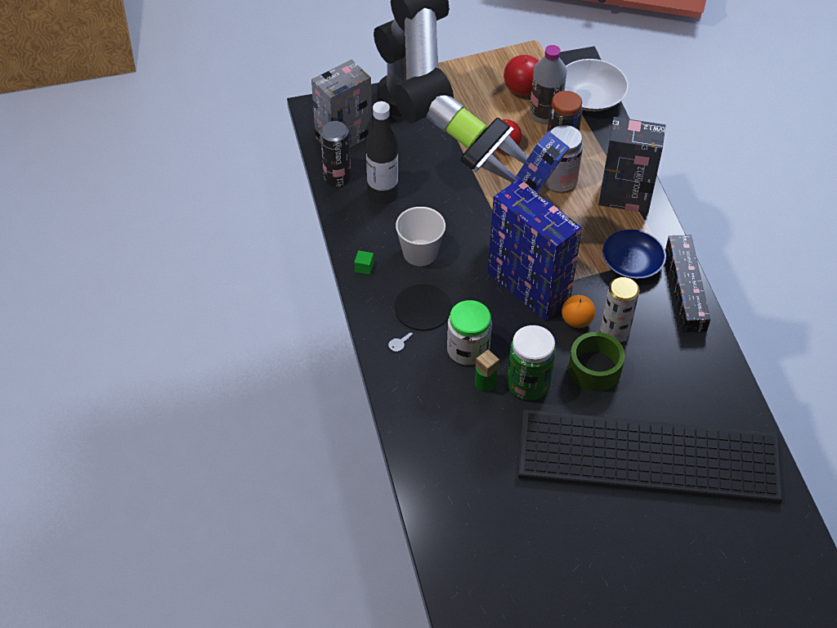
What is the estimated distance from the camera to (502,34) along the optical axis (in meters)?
3.88

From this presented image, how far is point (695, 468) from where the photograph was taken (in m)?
2.24

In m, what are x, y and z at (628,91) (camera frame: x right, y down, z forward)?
(0.584, -0.616, 3.741)

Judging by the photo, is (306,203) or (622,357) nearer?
(622,357)

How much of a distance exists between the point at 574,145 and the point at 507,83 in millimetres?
291

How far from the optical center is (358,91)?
8.514 ft

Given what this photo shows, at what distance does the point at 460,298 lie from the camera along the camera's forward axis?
8.115ft

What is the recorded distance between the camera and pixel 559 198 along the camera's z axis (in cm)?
262.1

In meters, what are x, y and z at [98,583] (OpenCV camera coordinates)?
(-0.675, 0.568, 2.843)

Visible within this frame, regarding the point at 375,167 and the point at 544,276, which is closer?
the point at 544,276

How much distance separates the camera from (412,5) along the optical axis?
2466 mm

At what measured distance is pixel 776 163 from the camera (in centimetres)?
358.3

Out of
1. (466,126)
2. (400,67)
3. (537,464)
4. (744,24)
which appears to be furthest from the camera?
(744,24)

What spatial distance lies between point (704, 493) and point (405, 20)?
3.327 ft

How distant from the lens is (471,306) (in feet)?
7.66

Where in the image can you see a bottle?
(382, 158)

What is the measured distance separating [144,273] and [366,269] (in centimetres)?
103.0

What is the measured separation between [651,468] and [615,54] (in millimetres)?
1883
